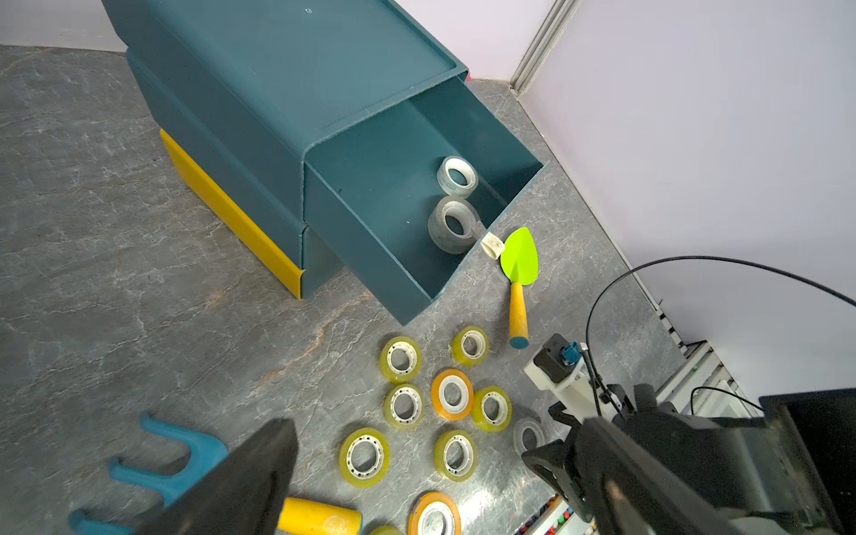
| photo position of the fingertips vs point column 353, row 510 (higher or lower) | higher |
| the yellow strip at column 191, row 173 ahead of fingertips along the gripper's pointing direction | 26 centimetres |
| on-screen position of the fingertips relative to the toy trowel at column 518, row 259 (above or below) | below |
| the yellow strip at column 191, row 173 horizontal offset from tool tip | 25 centimetres left |
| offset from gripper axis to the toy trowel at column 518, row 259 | 15 centimetres right and 13 centimetres down |
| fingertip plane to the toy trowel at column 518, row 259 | 39 centimetres |
